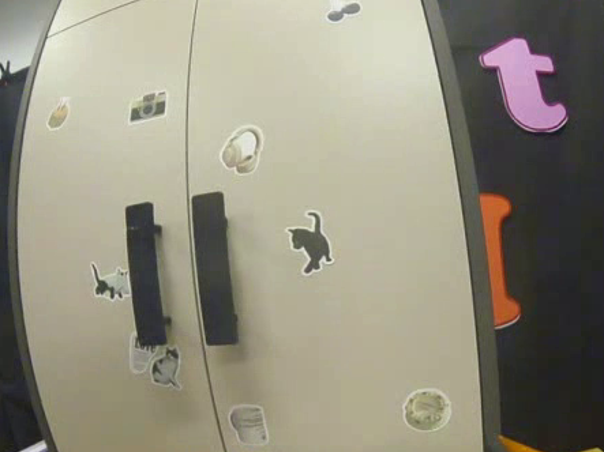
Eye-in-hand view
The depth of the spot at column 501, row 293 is 0.842 metres.
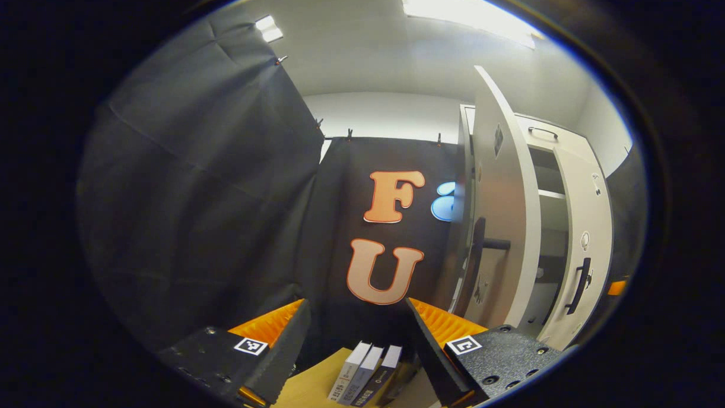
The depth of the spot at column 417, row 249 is 0.782 metres.
